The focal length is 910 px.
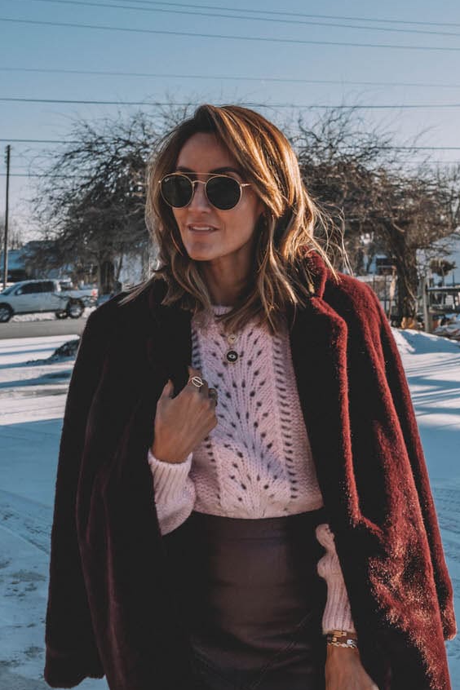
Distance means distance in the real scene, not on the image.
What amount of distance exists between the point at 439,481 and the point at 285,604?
5176mm

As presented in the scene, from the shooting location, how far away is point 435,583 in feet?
5.90

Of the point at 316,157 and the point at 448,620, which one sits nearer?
the point at 448,620

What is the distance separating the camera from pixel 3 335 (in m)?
25.4

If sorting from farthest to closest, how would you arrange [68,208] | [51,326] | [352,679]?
[51,326]
[68,208]
[352,679]

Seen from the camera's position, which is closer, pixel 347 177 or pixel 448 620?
pixel 448 620

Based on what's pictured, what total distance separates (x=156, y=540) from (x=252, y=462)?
232 mm

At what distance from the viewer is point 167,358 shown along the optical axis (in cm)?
180

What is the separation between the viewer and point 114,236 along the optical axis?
55.2ft

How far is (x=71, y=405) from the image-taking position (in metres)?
1.89

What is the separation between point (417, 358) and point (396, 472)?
13.5 m

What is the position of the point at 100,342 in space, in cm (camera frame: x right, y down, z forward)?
(-26, 0, 187)

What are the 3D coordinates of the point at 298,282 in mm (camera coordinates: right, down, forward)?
(141, -128, 1857)

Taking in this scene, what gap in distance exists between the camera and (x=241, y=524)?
1723 mm

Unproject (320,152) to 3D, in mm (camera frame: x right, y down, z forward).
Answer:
(1869, -3962, 18629)

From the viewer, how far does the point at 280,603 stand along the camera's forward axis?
1698 millimetres

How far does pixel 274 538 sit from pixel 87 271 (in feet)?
59.8

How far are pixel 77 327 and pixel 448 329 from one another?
12.4m

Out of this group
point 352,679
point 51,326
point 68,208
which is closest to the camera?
point 352,679

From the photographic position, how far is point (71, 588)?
1.88 meters

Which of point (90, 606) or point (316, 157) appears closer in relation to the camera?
point (90, 606)

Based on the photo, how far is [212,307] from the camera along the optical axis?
1.89 meters

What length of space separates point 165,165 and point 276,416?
1.89 ft
